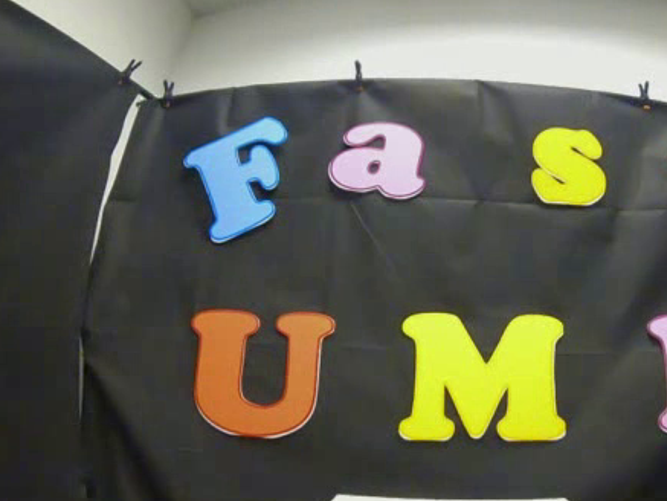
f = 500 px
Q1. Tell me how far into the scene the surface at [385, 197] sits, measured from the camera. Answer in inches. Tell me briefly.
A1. The surface at [385, 197] lies at roughly 44.1in from the camera.

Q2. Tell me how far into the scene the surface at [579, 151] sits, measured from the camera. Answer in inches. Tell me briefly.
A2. The surface at [579, 151] lies at roughly 43.7in from the camera.

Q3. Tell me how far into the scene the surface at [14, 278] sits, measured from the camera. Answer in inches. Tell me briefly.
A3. The surface at [14, 278] lies at roughly 35.9in from the camera.

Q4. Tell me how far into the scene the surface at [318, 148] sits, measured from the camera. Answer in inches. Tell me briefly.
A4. The surface at [318, 148] lies at roughly 47.4in from the camera.

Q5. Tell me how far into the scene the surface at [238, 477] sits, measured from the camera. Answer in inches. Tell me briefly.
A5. The surface at [238, 477] lies at roughly 35.4in from the camera.

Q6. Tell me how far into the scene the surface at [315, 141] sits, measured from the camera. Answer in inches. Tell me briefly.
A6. The surface at [315, 141] lies at roughly 47.8in from the camera.

